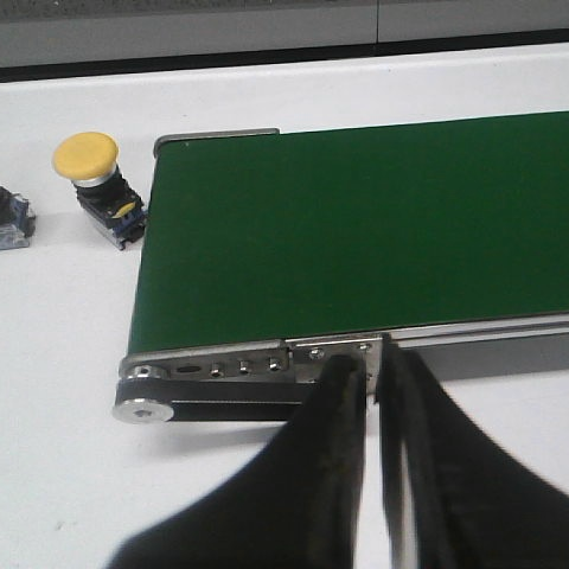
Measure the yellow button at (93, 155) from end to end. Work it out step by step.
True size ≈ 3.8 cm
Opposite edges: (53, 155), (116, 155)
Apparent size = 116 - 53 = 63 px
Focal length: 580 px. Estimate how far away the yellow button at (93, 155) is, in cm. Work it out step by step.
Depth = focal length * true size / apparent size = 580 * 3.8 / 63 = 35.0 cm
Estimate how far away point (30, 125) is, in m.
0.485
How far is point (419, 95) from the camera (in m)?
0.507
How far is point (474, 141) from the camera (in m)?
0.376
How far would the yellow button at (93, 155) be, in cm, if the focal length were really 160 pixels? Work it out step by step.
Depth = focal length * true size / apparent size = 160 * 3.8 / 63 = 9.7 cm
